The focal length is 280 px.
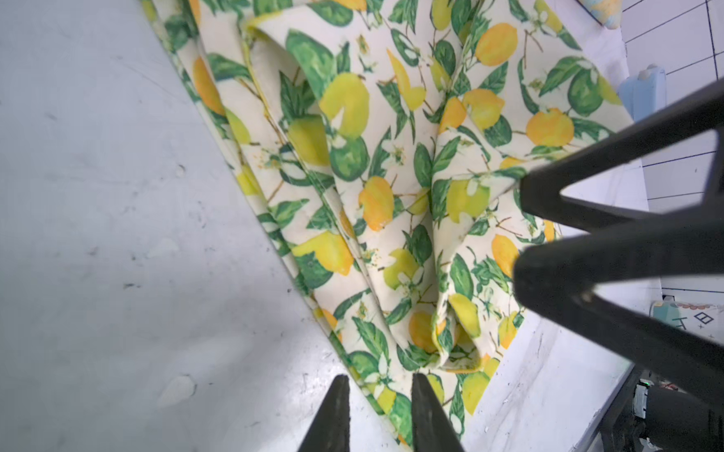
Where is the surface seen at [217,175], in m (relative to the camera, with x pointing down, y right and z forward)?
(-0.018, -0.054, 0.108)

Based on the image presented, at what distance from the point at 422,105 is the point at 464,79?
40mm

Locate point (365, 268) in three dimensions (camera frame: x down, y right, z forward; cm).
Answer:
(1.9, 0.2, 13.1)

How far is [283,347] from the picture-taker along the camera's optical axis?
11.6cm

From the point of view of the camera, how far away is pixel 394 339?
0.137 m

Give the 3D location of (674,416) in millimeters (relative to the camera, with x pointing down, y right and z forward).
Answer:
(194, 339, 284)

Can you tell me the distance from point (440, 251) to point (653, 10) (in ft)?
2.209

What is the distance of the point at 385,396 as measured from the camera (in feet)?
0.439

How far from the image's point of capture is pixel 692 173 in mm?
439

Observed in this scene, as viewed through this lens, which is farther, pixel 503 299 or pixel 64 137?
pixel 503 299

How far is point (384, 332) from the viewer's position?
13.7 centimetres

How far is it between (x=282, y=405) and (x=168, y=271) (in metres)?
0.066

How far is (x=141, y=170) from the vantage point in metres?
0.096

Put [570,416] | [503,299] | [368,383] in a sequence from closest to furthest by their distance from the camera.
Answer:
[368,383], [503,299], [570,416]

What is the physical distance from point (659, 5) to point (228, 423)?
780mm

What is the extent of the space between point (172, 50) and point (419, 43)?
12.5cm

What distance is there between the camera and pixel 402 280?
0.459 ft

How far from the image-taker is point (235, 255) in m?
0.109

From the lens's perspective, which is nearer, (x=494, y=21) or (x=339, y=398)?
(x=339, y=398)

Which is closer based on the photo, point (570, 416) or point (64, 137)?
point (64, 137)

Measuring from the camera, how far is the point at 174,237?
0.326 feet

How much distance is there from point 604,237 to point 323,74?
0.105m

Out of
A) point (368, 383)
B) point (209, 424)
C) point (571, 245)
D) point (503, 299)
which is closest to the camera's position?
point (571, 245)
